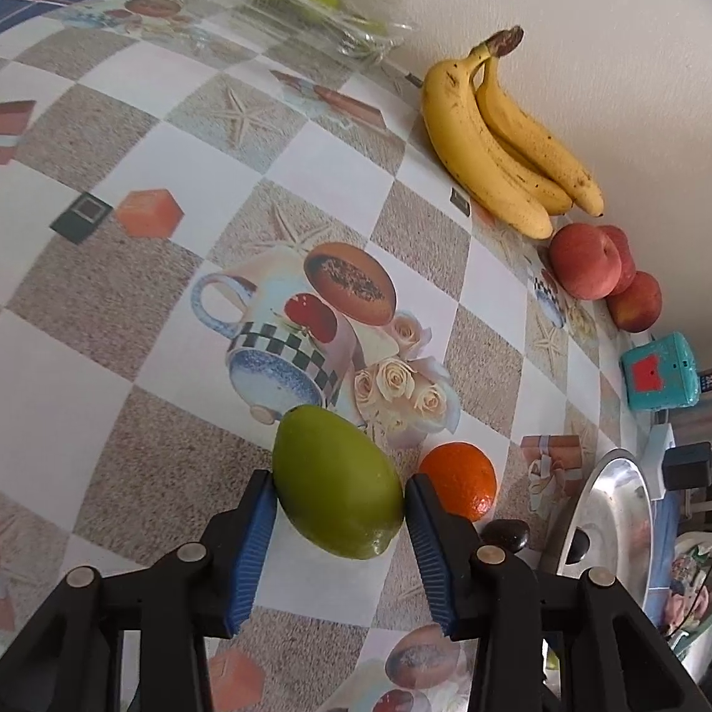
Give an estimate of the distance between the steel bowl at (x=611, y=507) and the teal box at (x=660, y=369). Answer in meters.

0.166 m

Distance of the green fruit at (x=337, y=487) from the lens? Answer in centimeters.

10.5 cm

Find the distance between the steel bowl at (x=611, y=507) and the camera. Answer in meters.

0.281 m

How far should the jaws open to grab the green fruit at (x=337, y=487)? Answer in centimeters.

4.6 cm

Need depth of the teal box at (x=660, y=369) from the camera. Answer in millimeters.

311 mm

